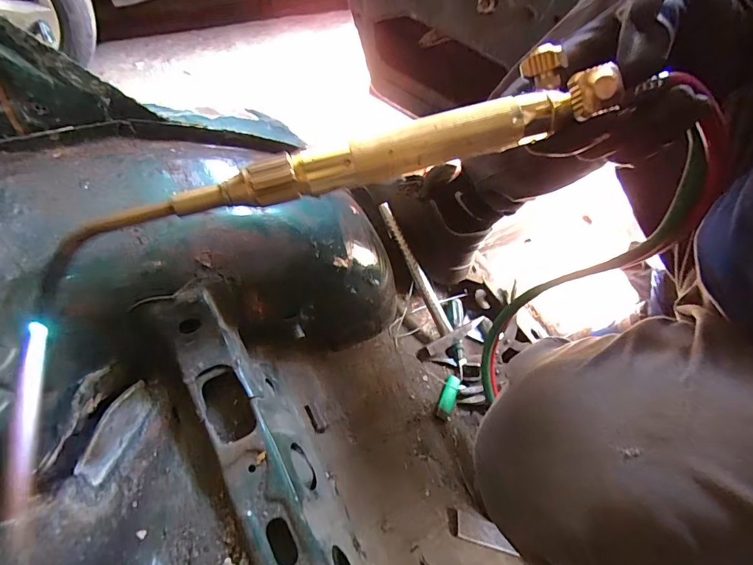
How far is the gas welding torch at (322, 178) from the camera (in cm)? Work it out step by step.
Edge pixels: (40, 282), (618, 67)
Actual size ≈ 33.0 cm
Size in pixels = √((618 - 40)² + (282 - 67)²) = 617 px
Focal length ≈ 410 px
Distance from the camera = focal length × actual size / size in pixels = 410 × 33.0 / 617 = 21.9 cm
